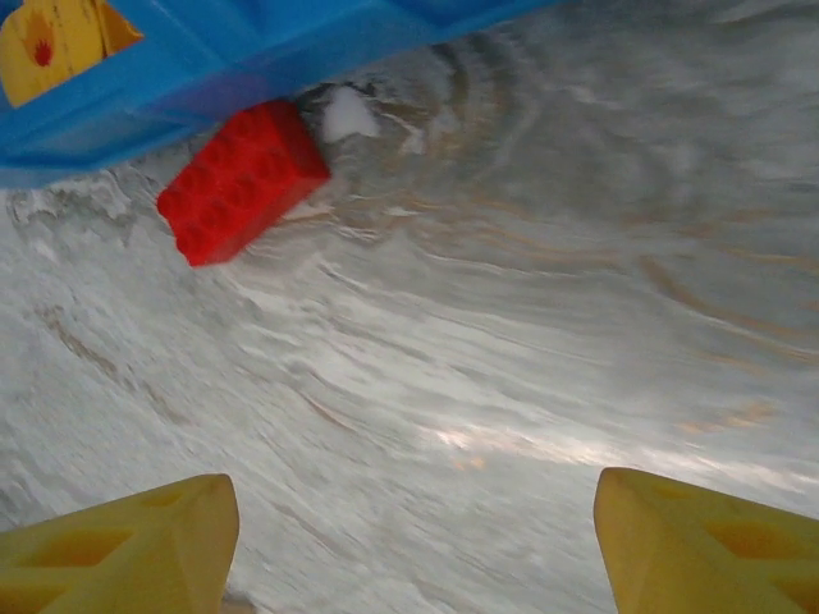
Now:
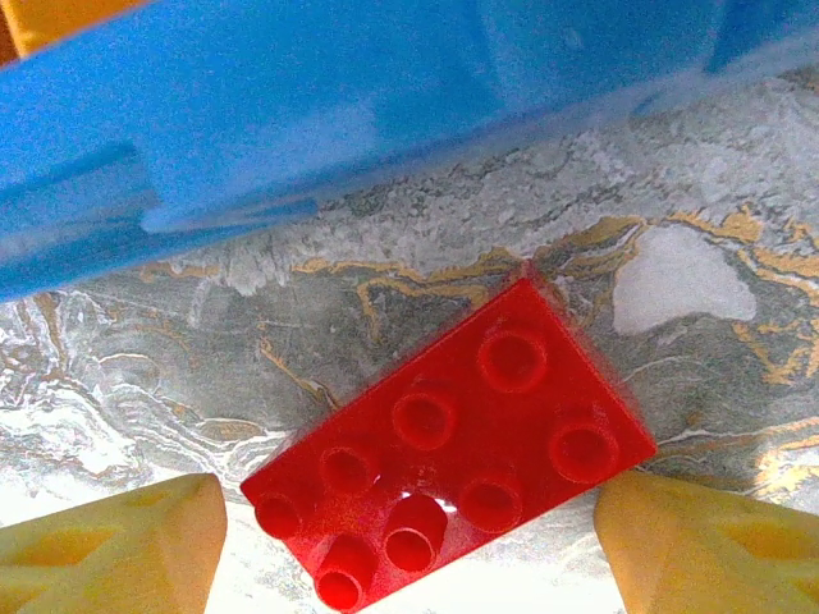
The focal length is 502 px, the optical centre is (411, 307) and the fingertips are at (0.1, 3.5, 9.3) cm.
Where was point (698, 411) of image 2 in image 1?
[356, 184]
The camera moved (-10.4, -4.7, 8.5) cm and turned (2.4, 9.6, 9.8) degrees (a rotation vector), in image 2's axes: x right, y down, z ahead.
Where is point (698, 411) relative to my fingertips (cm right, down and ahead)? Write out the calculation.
In image 1: (356, 184)
Lens distortion: small
With the camera's turn undone = (356, 184) rotated by (-2.4, -9.6, -9.8) degrees = (251, 221)
Shift in x = 251 - 698 = -447 px
Pixels from centre = 251 - 411 = -160 px
Depth = (focal length · move right - pixels from centre · move ahead) / shift = (502 · (-10.4) - (-160) · 8.5) / (-447) = (-5220.8 - (-1360)) / (-447) = -3860.8 / (-447) = 8.6 cm
Right of the camera = (x - centre x) · depth / focal length = (698 - 411) · 8.6 / 502 = 4.9 cm
Down from the camera = (y - centre y) · depth / focal length = (411 - 307) · 8.6 / 502 = 1.8 cm
From the fingertips = (right, down, depth) - fingertips = (4.9, 1.8, 8.6) - (0.1, 3.5, 9.3) = (4.8, -1.7, -0.7) cm
Between the fingers? maybe
